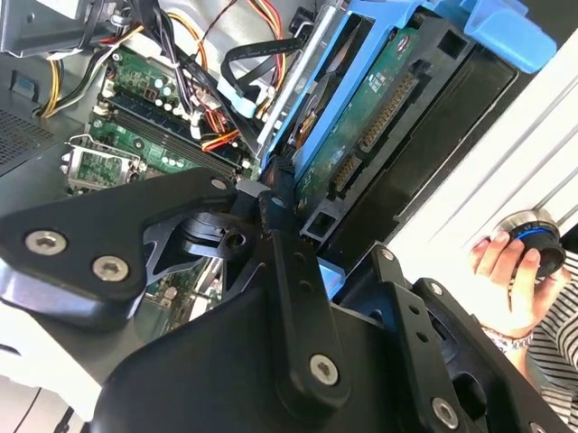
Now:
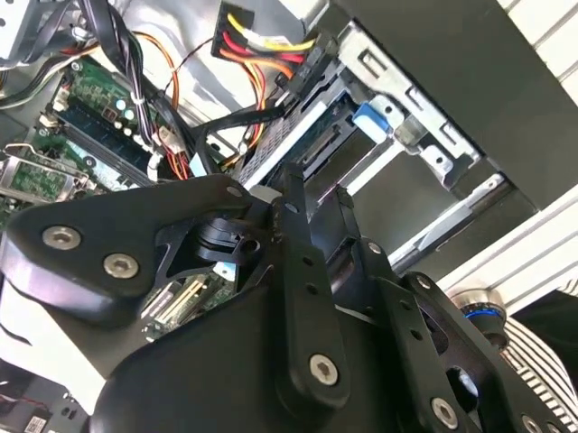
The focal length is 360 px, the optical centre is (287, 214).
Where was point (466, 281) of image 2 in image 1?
[509, 206]
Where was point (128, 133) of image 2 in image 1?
[168, 107]
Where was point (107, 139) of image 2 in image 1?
[152, 115]
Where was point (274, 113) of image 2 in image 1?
[291, 43]
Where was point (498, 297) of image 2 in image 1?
[548, 215]
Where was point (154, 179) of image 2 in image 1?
[198, 137]
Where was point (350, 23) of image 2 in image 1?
out of view
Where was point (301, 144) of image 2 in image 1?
[321, 54]
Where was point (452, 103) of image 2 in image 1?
out of view
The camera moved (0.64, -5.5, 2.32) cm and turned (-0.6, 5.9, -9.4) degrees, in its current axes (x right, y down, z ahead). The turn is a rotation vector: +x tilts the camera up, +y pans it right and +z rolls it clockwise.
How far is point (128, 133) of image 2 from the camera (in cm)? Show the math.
Match in image 1: (168, 107)
Lens distortion: small
Corrected for the turn = (168, 107) rotated by (0.6, -5.9, 9.4) degrees = (146, 77)
Shift in y = 77 − 133 = -56 px
Pixels from centre = 77 − 214 = -137 px
Depth = (focal length × move down − pixels from centre × move ahead) / shift = (360 × (-5.5) − (-137) × 2.32) / (-56) = (-1980 − (-317.84)) / (-56) = -1662.16 / (-56) = 29.7 cm
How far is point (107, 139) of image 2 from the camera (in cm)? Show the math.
Match in image 1: (152, 115)
Lens distortion: small
Corrected for the turn = (152, 115) rotated by (0.6, -5.9, 9.4) degrees = (127, 82)
Shift in y = 82 − 139 = -57 px
Pixels from centre = 82 − 214 = -132 px
Depth = (focal length × move down − pixels from centre × move ahead) / shift = (360 × (-5.5) − (-132) × 2.32) / (-57) = (-1980 − (-306.24)) / (-57) = -1673.76 / (-57) = 29.4 cm
